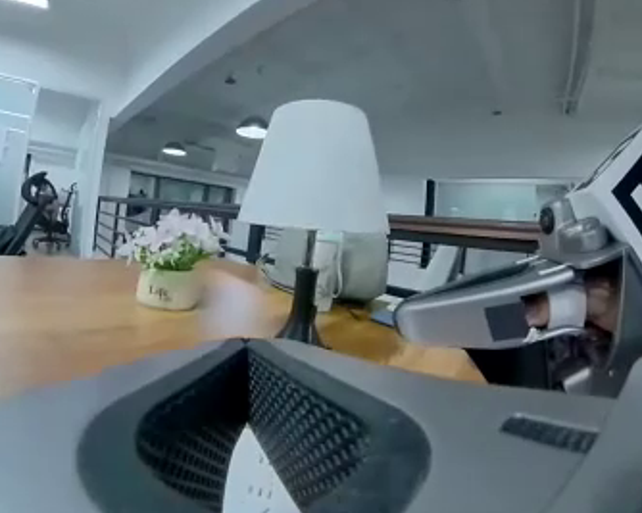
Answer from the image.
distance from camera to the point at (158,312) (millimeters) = 493
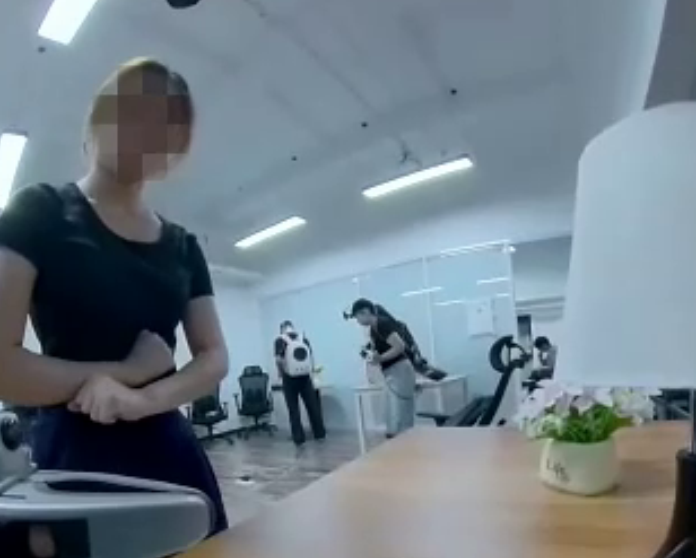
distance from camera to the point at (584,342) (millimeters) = 172
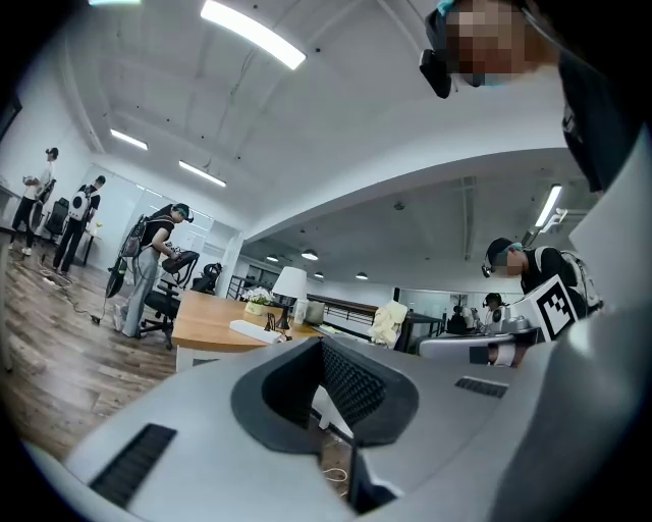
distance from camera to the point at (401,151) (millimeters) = 1321
